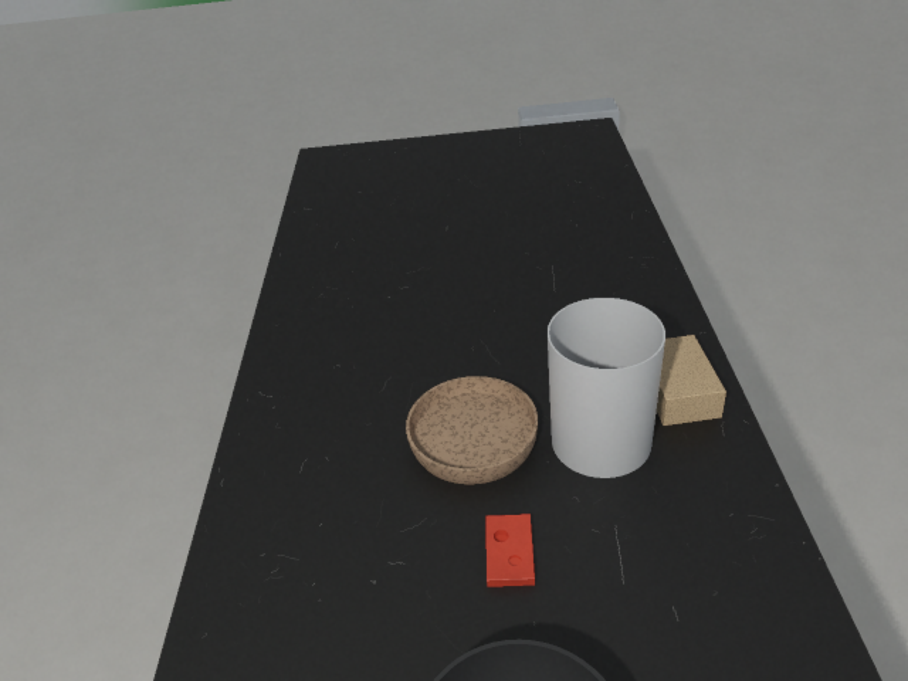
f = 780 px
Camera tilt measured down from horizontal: 39 deg
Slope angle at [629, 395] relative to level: 89 deg
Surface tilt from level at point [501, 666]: 72 deg
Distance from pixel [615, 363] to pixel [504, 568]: 220 mm
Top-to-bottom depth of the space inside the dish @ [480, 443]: 18 mm
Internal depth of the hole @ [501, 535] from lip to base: 7 mm
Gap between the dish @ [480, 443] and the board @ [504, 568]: 40 mm
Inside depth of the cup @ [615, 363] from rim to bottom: 124 mm
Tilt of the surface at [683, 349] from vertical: 90 deg
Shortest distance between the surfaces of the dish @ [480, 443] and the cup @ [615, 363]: 12 mm
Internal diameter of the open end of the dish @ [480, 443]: 118 mm
